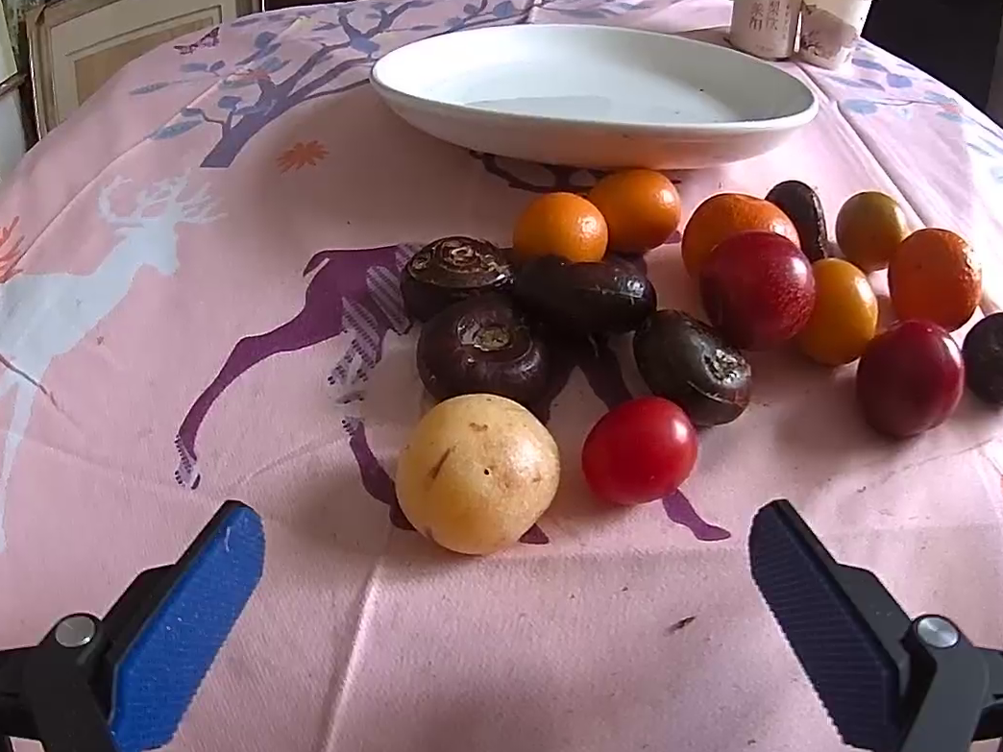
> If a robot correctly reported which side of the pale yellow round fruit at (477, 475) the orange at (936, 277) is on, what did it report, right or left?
right
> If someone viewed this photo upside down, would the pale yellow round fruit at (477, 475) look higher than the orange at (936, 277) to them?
yes
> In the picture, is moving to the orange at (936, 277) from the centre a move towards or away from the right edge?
towards
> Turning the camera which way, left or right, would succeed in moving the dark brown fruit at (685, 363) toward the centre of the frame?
right
